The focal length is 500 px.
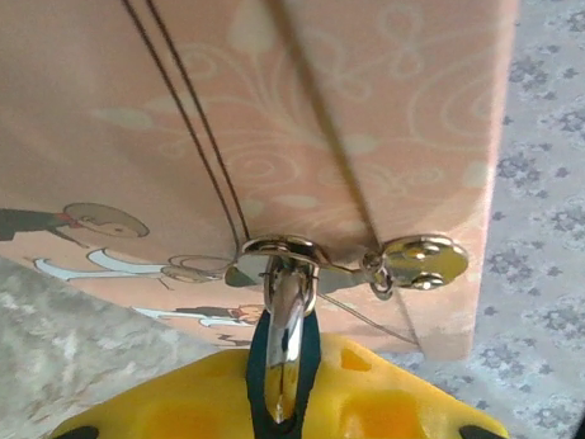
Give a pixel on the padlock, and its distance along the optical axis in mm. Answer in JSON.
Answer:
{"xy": [286, 311], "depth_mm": 77}

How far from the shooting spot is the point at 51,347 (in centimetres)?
15.3

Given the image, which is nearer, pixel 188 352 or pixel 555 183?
pixel 188 352

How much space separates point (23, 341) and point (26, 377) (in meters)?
0.01

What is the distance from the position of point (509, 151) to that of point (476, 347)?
0.24m

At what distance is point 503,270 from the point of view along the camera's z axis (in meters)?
0.62

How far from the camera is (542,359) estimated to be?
0.61 metres

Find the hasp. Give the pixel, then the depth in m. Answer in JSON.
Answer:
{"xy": [295, 253], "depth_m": 0.084}

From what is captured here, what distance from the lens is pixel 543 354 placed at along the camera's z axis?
609mm

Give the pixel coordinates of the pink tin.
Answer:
[237,47]

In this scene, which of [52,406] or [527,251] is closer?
[52,406]

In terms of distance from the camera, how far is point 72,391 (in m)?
0.16

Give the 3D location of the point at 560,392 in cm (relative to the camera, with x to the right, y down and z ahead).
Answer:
(31.2, 20.2, 60.6)

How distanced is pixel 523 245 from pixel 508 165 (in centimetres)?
9.8

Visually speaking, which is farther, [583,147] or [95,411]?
[583,147]

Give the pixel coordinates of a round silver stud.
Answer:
(424, 259)

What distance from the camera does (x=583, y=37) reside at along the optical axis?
577mm

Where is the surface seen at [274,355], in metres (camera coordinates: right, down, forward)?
(-0.003, 0.020, 0.075)

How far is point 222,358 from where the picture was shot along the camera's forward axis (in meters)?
0.08

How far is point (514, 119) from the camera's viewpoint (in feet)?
1.99

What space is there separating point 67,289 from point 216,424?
10.8 cm
